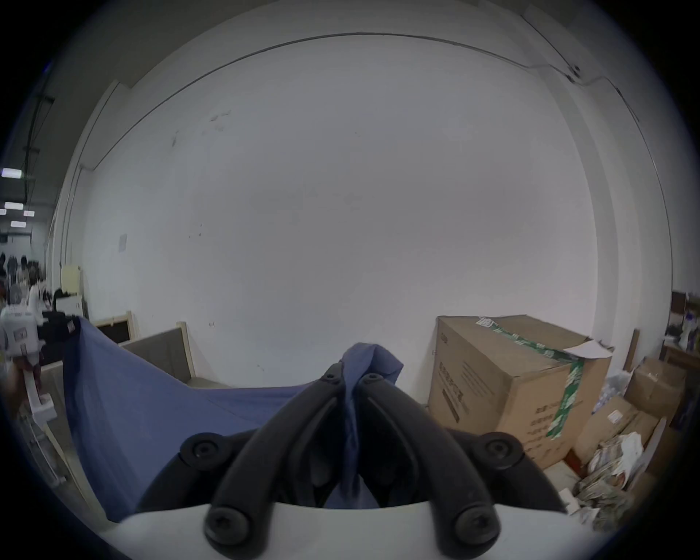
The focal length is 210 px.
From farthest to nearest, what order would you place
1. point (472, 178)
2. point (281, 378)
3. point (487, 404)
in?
point (281, 378) > point (472, 178) > point (487, 404)

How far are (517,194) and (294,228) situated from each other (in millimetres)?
1234

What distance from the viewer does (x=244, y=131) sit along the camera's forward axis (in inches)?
39.37

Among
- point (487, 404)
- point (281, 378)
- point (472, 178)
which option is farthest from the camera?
point (281, 378)

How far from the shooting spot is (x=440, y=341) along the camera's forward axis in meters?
0.882

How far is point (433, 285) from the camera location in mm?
929

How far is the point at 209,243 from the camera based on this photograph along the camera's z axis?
1.042m

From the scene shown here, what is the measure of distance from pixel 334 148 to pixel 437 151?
54.1 centimetres

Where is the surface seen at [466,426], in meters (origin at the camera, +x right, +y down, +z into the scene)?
(0.372, 0.466, 0.487)

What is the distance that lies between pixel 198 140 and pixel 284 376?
1737 mm

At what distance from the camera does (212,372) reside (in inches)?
42.52

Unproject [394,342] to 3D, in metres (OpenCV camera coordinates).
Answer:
(0.218, 0.304, 0.963)

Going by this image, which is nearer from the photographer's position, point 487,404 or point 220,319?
point 487,404

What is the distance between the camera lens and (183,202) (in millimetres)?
1048

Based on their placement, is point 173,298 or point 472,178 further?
point 173,298

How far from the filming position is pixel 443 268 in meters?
0.920

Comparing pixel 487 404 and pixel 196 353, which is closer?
pixel 487 404

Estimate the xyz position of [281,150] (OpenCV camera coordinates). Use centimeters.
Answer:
(-38.3, -72.8, 97.8)

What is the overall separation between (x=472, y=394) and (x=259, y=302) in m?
1.025

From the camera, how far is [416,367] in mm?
957

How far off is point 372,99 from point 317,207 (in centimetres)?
76.9

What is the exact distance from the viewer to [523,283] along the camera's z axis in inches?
34.25

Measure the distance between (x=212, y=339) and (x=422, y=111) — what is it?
1855mm
